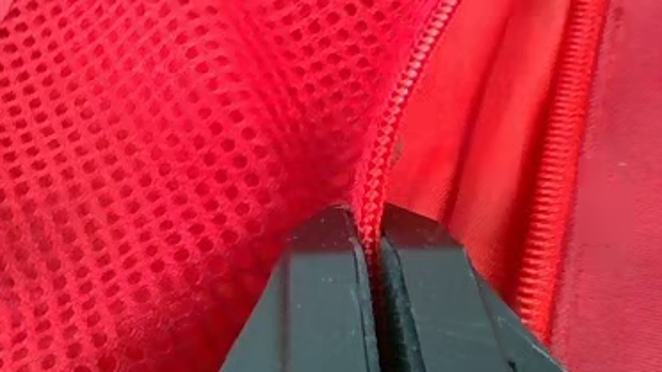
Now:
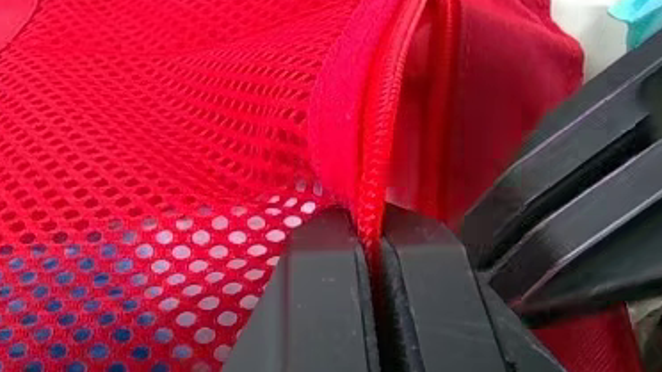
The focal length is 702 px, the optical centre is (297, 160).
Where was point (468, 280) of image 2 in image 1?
on the gripper
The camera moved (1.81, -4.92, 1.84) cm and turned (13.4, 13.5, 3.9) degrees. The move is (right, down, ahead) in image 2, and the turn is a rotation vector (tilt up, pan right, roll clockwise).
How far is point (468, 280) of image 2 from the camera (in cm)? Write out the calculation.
Same point in image 1: it moves with the camera, so can't triangulate
Depth ≈ 7.1 cm
